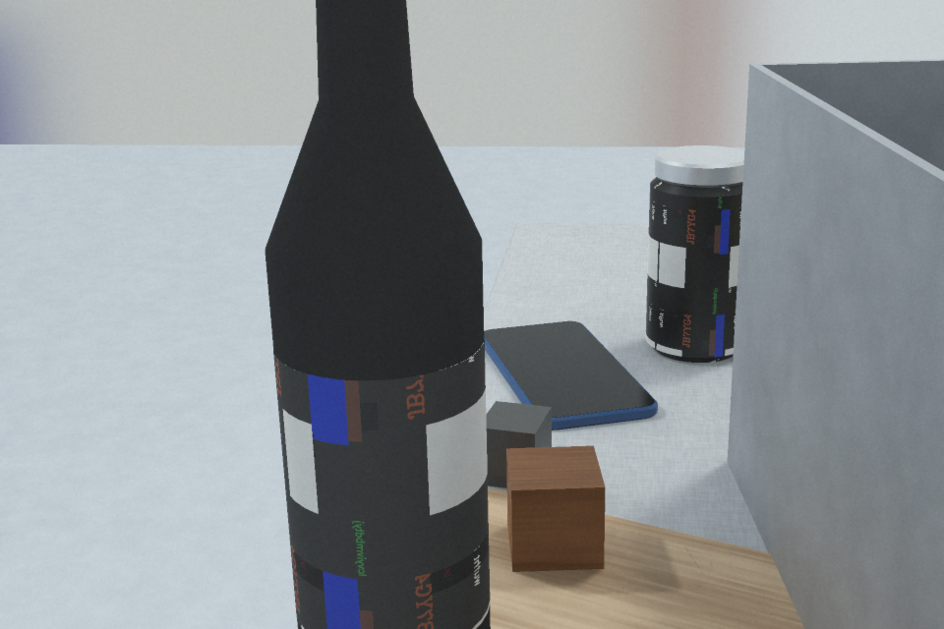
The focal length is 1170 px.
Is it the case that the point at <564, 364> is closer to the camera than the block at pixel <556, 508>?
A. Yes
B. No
B
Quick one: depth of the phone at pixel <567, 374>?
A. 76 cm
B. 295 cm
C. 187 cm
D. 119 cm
A
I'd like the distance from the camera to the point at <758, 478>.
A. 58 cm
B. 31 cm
A
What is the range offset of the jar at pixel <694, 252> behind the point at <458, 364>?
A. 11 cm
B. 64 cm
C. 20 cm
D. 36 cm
D
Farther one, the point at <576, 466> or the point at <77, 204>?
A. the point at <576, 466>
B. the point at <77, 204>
B
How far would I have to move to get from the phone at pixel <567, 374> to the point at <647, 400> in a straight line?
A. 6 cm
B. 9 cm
A
